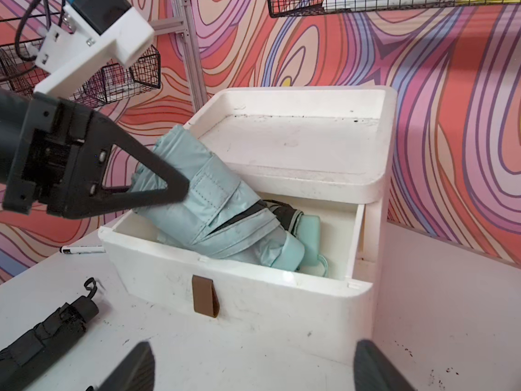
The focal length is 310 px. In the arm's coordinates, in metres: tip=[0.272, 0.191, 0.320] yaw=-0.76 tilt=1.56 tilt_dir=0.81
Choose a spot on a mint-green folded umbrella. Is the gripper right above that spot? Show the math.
Mint-green folded umbrella: pixel (207, 200)
Where the gripper would land: below the image
Offset right in the image ≈ -0.044 m
Offset up in the image ≈ 0.152 m
Image right, in the arm's axes = (cos(yaw), sin(yaw)) = (cos(-0.76), sin(-0.76)) = (0.725, -0.689)
Image up, in the arm's axes = (-sin(yaw), cos(yaw)) = (0.689, 0.725)
Move = offset right · image right + offset up · image up = -0.044 · (0.725, -0.689) + 0.152 · (0.689, 0.725) = (0.073, 0.141) m
Target = tip + move = (0.272, 0.191) + (0.073, 0.141) = (0.345, 0.332) m
Distance to move = √(0.073² + 0.141²) = 0.159 m
Lined up (within 0.02 m)? 0.159 ≥ 0.02, so no
